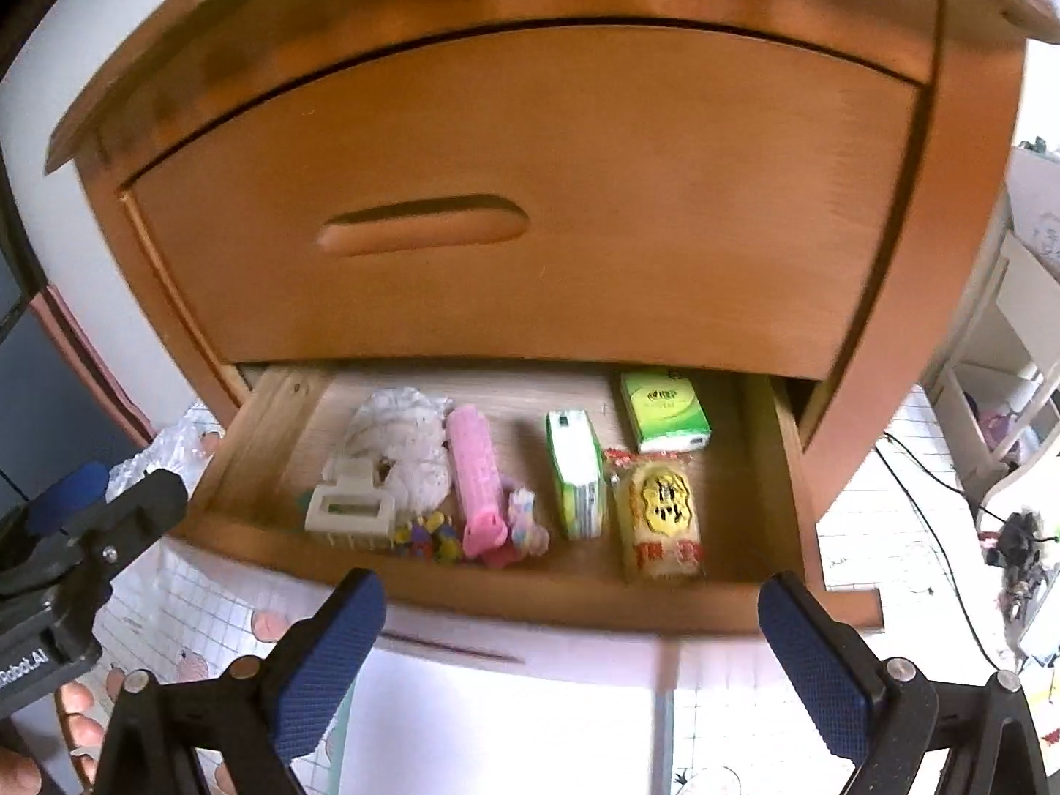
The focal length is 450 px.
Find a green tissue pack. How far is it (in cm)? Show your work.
Location: (663, 411)
Edges: (627, 413), (703, 411)
Size in the image = sqrt((703 - 627)^2 + (413 - 411)^2) = 76 px
Physical size: about 5.0 cm
Distance from the camera = focal length * physical size / size in the image = 450 * 5.0 / 76 = 29.6 cm
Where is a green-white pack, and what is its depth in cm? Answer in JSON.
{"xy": [576, 481], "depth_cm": 20.9}
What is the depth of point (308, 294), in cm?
19.0
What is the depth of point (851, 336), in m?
0.170
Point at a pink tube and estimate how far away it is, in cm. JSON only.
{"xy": [473, 481], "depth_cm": 24.9}
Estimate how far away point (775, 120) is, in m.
0.108
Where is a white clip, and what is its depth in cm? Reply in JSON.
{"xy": [349, 510], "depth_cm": 23.6}
